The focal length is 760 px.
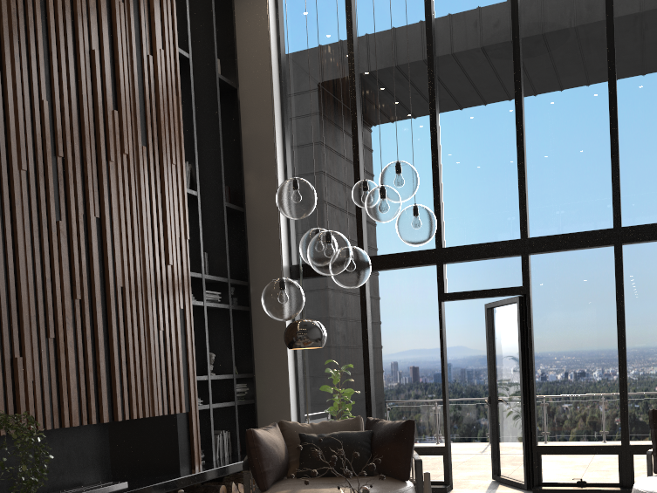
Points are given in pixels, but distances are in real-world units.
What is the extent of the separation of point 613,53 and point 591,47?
10.1 inches

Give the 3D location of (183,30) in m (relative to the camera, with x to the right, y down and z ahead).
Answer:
(-1.44, -2.09, 8.16)

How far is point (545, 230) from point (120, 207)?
13.3 ft

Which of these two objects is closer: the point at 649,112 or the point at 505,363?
the point at 649,112

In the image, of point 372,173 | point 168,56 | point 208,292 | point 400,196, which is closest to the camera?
point 400,196

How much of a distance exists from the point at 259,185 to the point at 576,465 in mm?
4497

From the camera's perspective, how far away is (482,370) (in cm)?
2511

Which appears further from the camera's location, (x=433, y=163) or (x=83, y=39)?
(x=433, y=163)

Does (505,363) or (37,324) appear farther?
(505,363)

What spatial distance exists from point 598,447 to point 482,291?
6.23ft

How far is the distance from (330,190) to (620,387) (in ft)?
12.1

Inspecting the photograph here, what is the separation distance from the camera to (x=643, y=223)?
24.3 feet

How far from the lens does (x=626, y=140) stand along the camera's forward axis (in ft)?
24.9

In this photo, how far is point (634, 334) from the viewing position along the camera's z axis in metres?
7.29

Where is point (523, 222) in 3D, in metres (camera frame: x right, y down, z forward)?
(1.92, -0.22, 7.74)

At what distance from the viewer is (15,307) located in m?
5.18

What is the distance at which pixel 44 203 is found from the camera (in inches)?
220

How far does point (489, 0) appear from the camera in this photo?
8287 millimetres

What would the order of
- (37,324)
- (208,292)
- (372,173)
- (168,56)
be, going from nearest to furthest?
(37,324) → (168,56) → (208,292) → (372,173)

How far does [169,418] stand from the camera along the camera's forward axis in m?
6.74

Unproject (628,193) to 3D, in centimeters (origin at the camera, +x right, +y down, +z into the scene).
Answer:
(283, -48, 750)

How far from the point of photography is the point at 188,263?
7.24 meters

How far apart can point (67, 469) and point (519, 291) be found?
15.0 feet
